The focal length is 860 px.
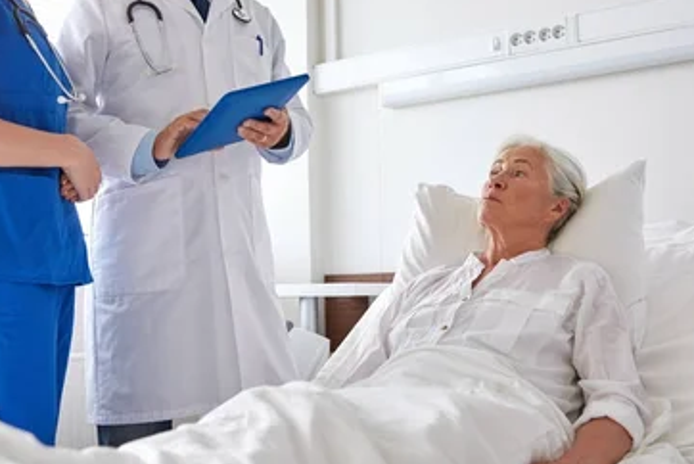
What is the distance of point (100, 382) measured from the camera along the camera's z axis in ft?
5.16

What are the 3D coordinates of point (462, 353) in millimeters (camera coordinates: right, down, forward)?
(179, 187, 1351)

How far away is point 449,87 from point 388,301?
105cm

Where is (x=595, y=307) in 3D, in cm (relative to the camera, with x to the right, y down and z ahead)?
(41, 12, 145)

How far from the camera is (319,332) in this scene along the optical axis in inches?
107

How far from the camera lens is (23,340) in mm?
1218

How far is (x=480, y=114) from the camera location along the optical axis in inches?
99.8

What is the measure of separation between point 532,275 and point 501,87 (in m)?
1.04

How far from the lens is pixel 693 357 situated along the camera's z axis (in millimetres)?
1550

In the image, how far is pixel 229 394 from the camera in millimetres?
1602

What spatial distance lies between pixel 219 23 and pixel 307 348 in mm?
923

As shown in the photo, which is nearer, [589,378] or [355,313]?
[589,378]

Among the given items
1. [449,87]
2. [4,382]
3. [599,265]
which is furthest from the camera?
[449,87]

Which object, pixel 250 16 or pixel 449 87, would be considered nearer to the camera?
pixel 250 16

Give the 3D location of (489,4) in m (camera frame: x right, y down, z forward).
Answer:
(0.43, -0.68, 2.56)

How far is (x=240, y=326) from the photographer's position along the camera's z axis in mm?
1619

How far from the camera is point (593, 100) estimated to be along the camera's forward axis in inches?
92.1

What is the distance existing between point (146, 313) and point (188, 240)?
155 mm

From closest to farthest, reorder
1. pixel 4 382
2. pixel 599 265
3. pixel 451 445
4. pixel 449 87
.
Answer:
1. pixel 451 445
2. pixel 4 382
3. pixel 599 265
4. pixel 449 87

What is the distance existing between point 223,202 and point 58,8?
140cm

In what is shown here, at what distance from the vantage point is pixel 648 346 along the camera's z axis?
1620mm

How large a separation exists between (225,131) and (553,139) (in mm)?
1232

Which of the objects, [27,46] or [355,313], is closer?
[27,46]
